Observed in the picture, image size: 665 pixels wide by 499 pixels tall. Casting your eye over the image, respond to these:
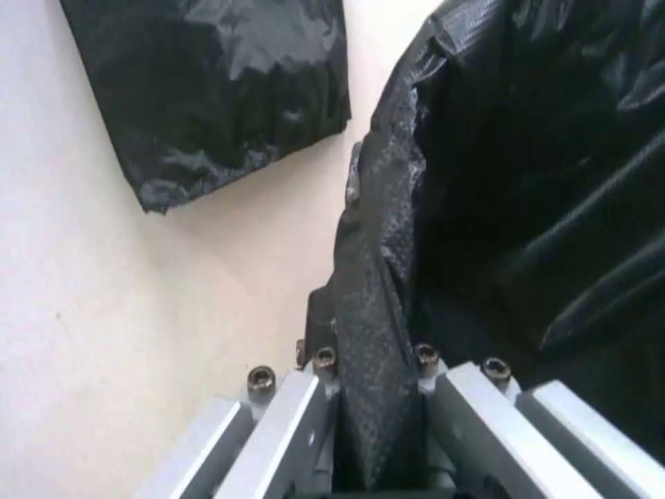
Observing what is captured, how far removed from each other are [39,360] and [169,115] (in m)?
0.280

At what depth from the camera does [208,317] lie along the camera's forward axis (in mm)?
490

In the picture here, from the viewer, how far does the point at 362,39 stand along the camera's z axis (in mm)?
484

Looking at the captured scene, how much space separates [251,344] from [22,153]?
1.081 ft

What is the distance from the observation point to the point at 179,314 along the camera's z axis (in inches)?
18.37

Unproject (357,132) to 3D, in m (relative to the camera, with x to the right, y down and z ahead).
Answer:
(0.041, -0.140, 0.522)

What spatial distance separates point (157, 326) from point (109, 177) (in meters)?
0.159

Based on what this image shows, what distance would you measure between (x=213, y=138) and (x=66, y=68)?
0.486 feet

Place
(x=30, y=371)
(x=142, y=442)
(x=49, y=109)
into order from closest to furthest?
(x=49, y=109) → (x=30, y=371) → (x=142, y=442)

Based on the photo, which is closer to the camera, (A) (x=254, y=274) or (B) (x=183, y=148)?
(B) (x=183, y=148)

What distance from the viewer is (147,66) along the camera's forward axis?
0.311m

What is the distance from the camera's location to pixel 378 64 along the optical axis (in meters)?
0.504

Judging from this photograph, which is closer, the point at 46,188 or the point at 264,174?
the point at 46,188

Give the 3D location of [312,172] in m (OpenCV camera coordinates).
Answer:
(-0.028, -0.090, 0.508)

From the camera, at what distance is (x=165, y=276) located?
1.457 feet

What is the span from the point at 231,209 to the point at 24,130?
219 mm

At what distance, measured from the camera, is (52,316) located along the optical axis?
1.285ft

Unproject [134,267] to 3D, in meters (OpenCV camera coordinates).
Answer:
(-0.248, 0.014, 0.422)

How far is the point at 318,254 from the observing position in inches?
21.82

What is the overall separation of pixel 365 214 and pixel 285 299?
1.438 ft

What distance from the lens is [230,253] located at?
1.576 feet

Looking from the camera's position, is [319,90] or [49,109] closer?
[49,109]

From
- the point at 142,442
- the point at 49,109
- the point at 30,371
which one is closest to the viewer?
the point at 49,109
